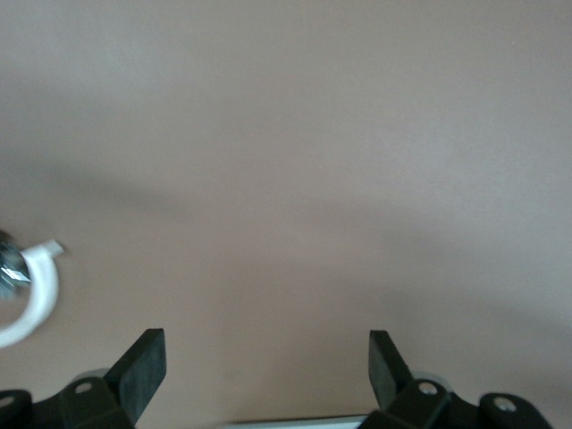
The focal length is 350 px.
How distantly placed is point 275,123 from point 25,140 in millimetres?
270

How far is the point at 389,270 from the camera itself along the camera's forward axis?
44.5 cm

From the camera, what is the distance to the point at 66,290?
1.356ft

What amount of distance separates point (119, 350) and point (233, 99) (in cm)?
34.3

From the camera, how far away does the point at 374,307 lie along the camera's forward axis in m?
0.46

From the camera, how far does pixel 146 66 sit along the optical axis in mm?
362

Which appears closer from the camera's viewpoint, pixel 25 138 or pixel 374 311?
pixel 25 138

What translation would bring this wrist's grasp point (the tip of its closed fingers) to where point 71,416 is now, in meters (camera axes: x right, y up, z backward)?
(-0.049, 0.009, 0.071)

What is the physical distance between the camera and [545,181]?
0.43 m

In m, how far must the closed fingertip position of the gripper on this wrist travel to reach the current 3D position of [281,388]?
0.35

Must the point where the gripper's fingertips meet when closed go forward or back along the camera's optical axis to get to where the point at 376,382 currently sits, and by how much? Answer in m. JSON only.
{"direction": "back", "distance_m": 0.029}

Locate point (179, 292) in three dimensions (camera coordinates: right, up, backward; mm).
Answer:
(-135, -92, -427)

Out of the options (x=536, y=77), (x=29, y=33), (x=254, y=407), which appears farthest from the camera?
(x=254, y=407)

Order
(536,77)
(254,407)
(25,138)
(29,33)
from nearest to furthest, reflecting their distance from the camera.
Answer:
(29,33) → (25,138) → (536,77) → (254,407)

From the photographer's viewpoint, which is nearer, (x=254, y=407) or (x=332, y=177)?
(x=332, y=177)

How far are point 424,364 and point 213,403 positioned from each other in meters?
0.30

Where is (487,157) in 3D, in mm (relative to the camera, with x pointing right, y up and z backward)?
(242, 74, -419)

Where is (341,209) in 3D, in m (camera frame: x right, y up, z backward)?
(0.064, 0.011, -0.419)

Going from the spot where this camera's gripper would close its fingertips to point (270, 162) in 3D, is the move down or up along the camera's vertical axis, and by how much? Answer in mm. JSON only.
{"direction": "up", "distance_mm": 127}

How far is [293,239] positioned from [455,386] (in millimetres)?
333

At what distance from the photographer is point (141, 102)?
37.0 cm

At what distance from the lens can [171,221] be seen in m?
0.40

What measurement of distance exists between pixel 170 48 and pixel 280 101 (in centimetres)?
12.6

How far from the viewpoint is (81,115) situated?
0.37 metres

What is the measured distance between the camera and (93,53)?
35.5 cm

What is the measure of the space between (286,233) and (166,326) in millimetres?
193

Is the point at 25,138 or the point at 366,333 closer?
the point at 25,138
